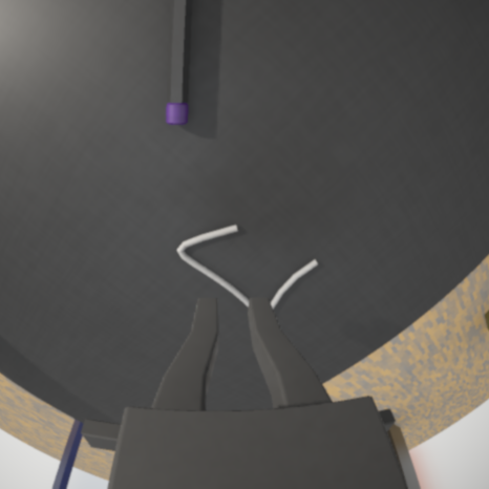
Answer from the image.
### What is the lateral distance, with direction, from the gripper tips to point (x=152, y=14) (mm)? Roughly is fine. Use a full sentence.
The sideways correction needed to align the end effector with point (x=152, y=14) is 40 millimeters to the left.

### Figure out the distance from the fingertips to point (x=438, y=299). [mm] Roughly is fine. Tell me briefly.
The distance separating point (x=438, y=299) from the fingertips is 200 millimeters.

### Under 40 millimeters from my fingertips to point (x=170, y=319)? Write 1 for yes and 0 for no.
0

### Report the distance point (x=152, y=14) lies ahead of the fingertips along the gripper's heading. [mm] Roughly is fine. Use a full sentence.
The gripper's remaining advance to be level with point (x=152, y=14) is 51 millimeters.

